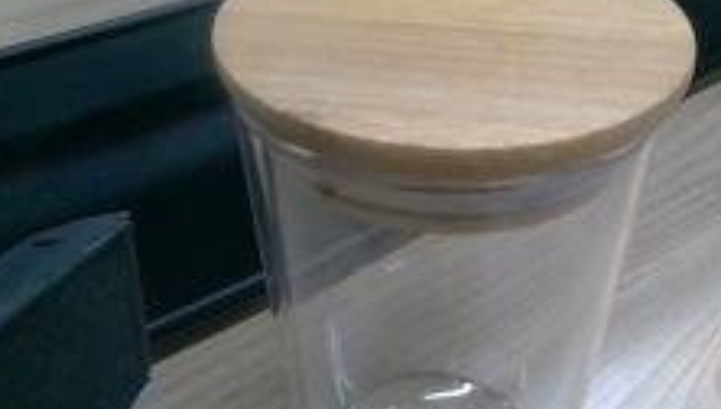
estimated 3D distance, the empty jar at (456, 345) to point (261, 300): 5.4 in
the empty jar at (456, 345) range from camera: 4.0 in
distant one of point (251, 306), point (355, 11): Point (251, 306)
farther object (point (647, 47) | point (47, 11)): Point (47, 11)
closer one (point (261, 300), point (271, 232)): Point (271, 232)
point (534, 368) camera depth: 4.3 in
